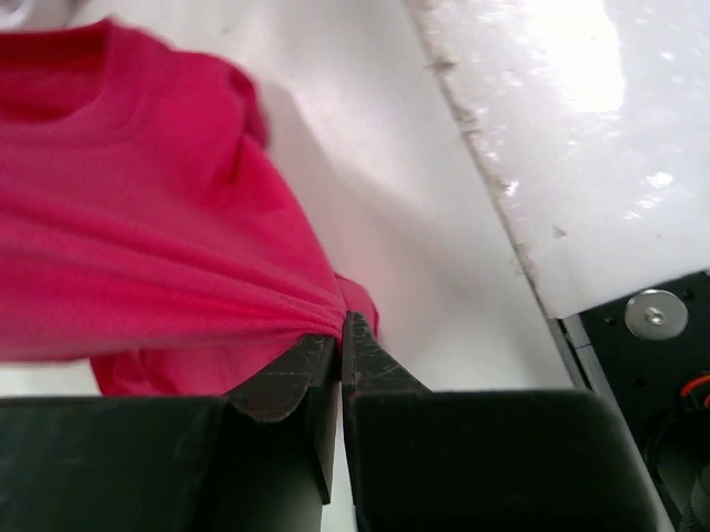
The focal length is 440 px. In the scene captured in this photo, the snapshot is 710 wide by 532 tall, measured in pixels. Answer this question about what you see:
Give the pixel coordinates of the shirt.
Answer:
(133, 222)

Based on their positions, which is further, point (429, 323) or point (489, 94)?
point (429, 323)

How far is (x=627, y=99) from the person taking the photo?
9.21 inches

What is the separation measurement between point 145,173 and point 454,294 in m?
0.19

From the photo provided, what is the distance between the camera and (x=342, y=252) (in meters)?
0.30

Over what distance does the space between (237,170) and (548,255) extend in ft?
0.61

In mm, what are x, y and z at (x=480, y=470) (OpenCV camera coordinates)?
(8, 14, 30)

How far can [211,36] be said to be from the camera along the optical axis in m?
0.30

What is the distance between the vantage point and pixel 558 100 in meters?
0.24

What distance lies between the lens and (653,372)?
24.8cm

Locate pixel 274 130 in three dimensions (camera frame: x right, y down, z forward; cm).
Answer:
(-5.8, -9.9, 30.1)

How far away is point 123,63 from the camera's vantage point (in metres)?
0.23

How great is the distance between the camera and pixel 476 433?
0.103 feet

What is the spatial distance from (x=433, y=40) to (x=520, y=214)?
0.385 ft

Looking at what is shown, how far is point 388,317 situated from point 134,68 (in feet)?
0.70

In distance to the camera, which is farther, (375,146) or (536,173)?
(375,146)

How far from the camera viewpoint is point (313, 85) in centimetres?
28.8

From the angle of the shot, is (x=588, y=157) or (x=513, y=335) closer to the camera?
(x=588, y=157)
